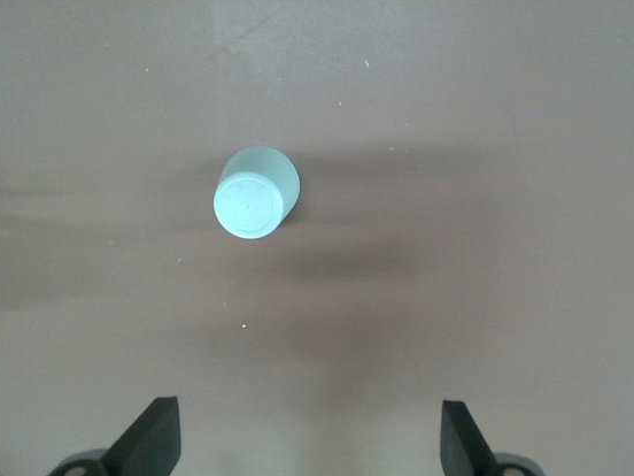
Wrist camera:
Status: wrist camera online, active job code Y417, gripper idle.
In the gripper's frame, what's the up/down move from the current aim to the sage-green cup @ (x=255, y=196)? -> 7.9 cm up
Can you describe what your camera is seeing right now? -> A pale blue-green cup sits on a plain, greyish surface with blurry shadows and a few specks, and two dark gripper fingers show at the bottom edge.
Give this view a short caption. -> Pale blue-green cup on a grey surface
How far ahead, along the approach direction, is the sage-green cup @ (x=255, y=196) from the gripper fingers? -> 20.1 cm
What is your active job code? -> Y417
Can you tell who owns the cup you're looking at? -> No, the photo can't show that.
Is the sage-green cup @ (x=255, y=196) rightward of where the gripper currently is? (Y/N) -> N
